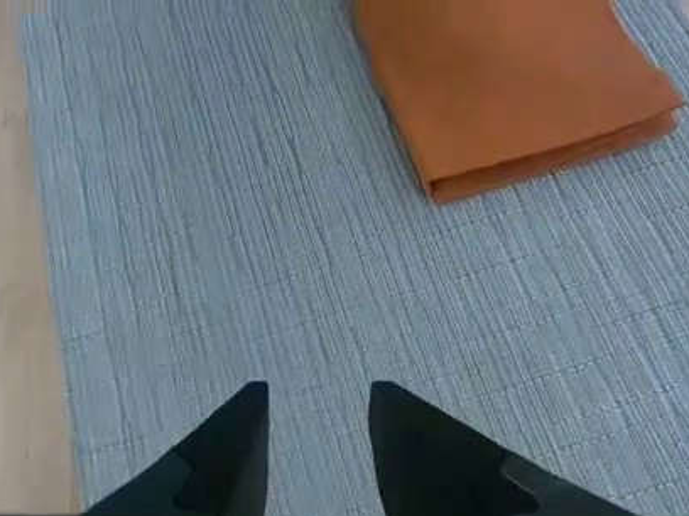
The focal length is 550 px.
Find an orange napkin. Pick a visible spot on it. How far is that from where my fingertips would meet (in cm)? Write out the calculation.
Where the fingertips would meet: pixel (319, 399), depth ≈ 10.9 cm
Orange napkin: pixel (524, 86), depth ≈ 26.3 cm
Ahead = object depth - fingertip depth = 26.3 - 10.9 = 15.4 cm
Right of the fingertips ≈ 11.4 cm
Down from the fingertips ≈ -12.5 cm
Straight-line distance = sqrt(ahead^2 + right^2 + down^2) = sqrt(15.4^2 + 11.4^2 + (-12.5)^2) = 22.9 cm
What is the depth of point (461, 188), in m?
0.269
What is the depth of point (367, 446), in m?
0.238
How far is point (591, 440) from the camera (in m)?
0.229
